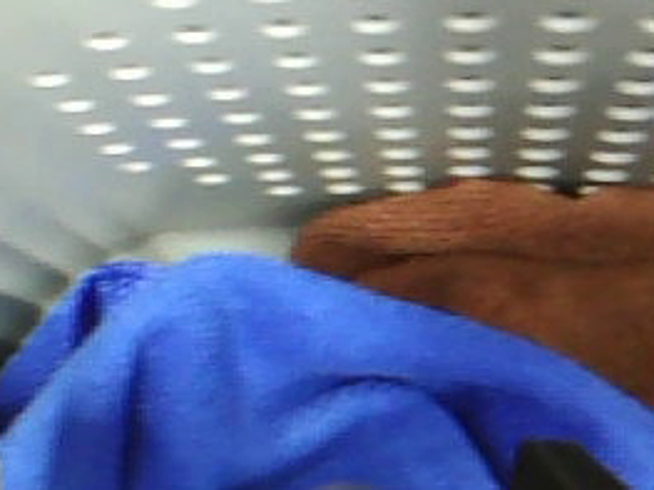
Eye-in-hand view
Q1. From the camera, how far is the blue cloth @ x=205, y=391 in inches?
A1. 6.2

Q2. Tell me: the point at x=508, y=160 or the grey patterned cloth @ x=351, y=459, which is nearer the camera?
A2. not in view

